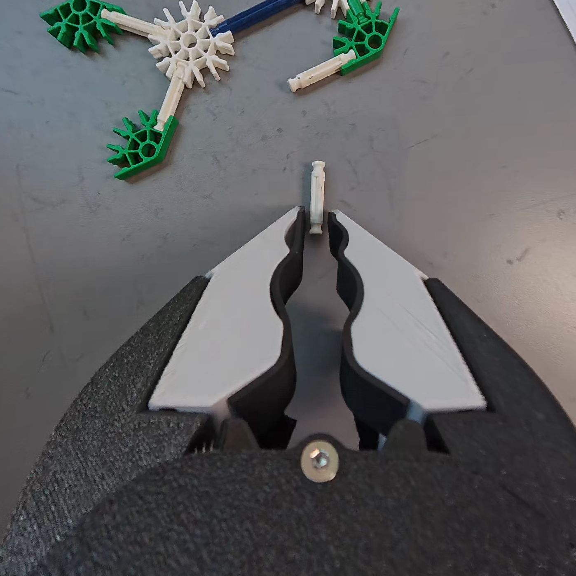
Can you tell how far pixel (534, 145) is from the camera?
13.7 cm
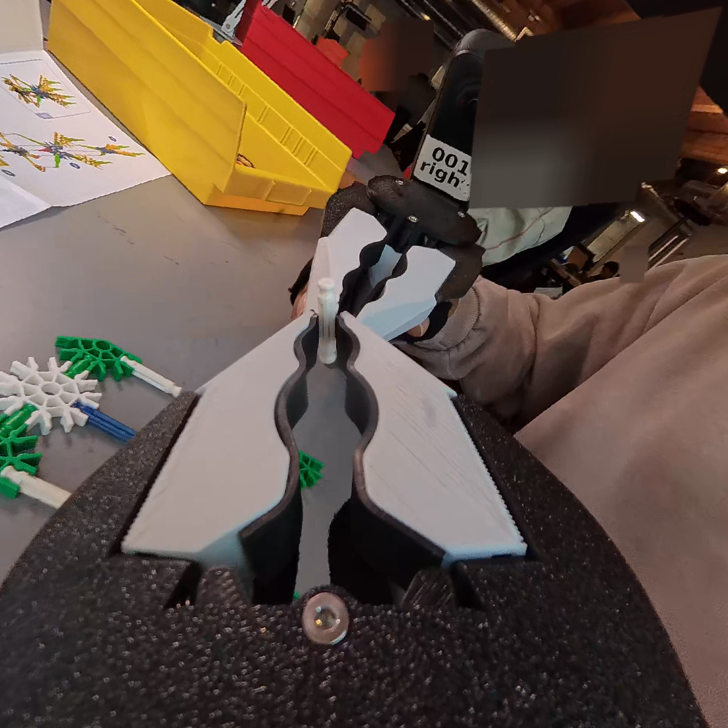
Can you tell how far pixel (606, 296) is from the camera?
42.2 cm
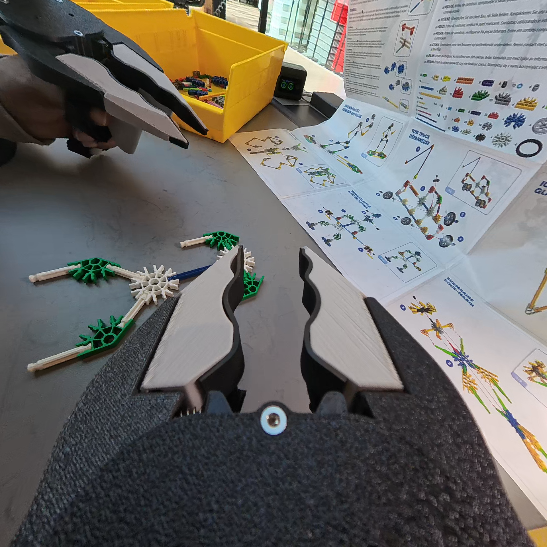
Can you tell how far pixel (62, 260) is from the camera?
19.7 cm
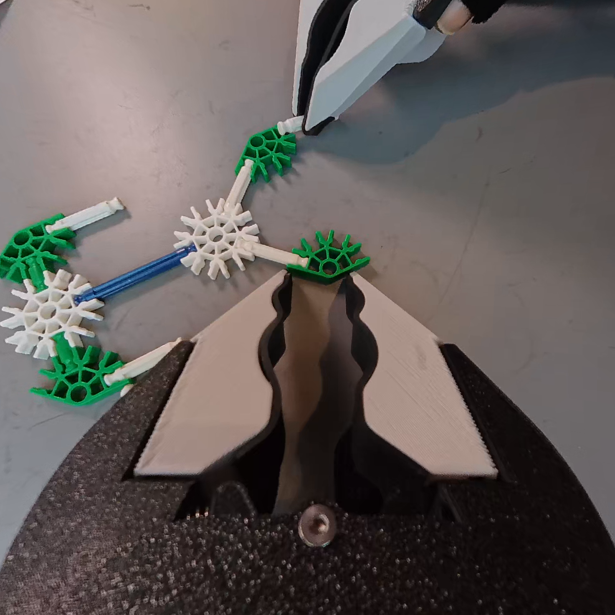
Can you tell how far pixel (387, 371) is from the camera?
8.5 cm
